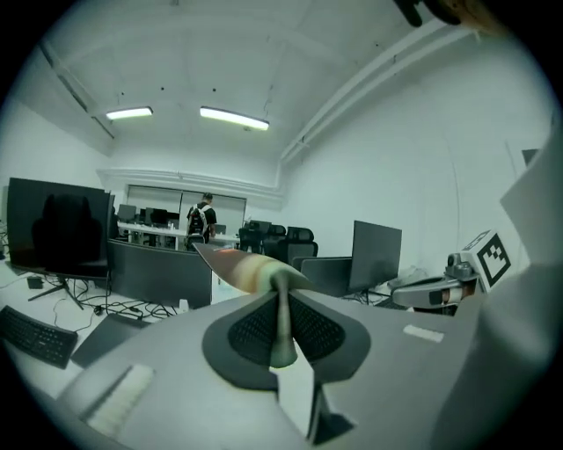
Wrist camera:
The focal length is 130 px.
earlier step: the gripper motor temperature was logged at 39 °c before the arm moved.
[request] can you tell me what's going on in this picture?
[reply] it's a fisheye view of a white-walled office with monitors and a keyboard on desks, black chairs, someone standing in the background, and a gripper in the foreground.
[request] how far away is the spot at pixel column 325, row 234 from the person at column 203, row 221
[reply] 6.6 ft
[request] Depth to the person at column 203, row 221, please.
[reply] 6.5 ft
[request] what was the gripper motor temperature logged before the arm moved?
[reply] it was logged at 39 °c.
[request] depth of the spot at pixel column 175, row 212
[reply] 9.9 ft
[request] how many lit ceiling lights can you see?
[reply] two lights
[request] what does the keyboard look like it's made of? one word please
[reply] plastic
